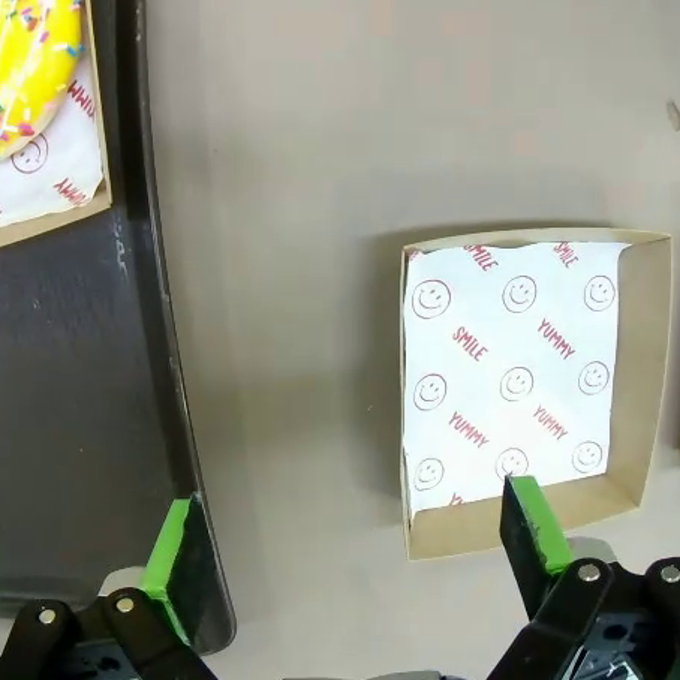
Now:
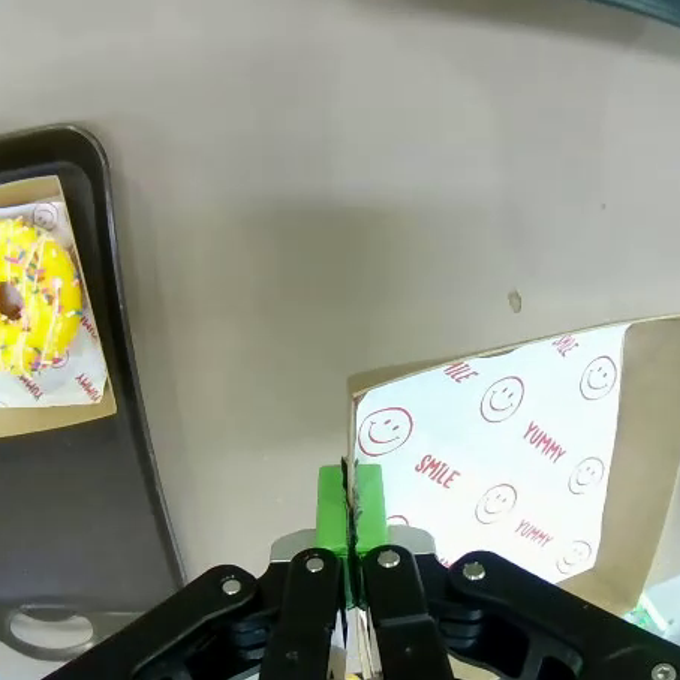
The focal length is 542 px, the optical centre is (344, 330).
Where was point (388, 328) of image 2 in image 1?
[529, 125]
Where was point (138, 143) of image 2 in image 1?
out of view
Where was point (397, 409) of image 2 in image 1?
moved
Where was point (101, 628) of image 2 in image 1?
hidden
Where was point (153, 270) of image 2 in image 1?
[191, 23]
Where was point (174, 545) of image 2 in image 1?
[196, 487]
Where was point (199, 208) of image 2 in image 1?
out of view
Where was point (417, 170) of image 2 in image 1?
out of view
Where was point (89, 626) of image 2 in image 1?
hidden
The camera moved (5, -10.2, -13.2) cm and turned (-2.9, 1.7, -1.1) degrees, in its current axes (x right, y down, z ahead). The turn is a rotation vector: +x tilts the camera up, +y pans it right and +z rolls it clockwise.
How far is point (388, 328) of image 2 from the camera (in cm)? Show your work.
In image 1: (529, 125)
Lens distortion: too large to triangulate
Depth ≈ 35.5 cm
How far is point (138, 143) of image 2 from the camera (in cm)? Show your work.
In image 1: out of view, so can't triangulate
Depth ≈ 29.6 cm
